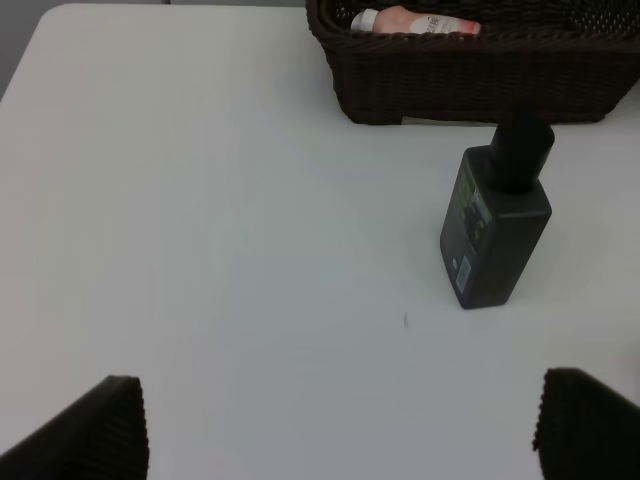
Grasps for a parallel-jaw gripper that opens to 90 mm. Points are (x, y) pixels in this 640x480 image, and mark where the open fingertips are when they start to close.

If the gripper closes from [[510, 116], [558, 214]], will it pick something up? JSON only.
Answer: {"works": true}

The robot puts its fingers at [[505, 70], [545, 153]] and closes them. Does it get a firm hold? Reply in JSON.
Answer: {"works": false, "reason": "finger_hits_object"}

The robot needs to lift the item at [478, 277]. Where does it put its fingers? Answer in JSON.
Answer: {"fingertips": [[456, 162], [565, 194]]}

